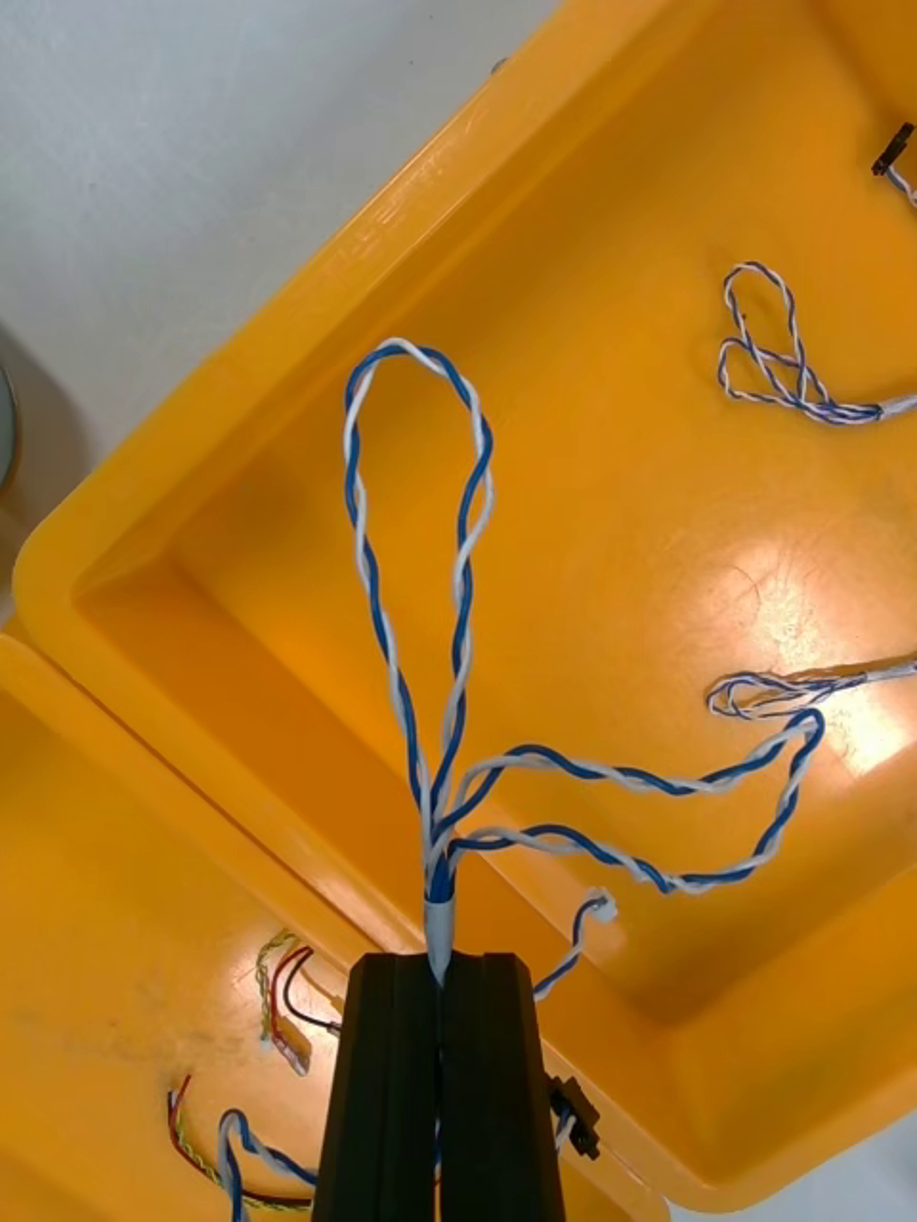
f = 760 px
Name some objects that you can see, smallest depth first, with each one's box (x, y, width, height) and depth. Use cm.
yellow plastic bin: [15, 0, 902, 1211]; 23.9 cm
yellow plastic bin: [0, 634, 374, 588]; 30.9 cm

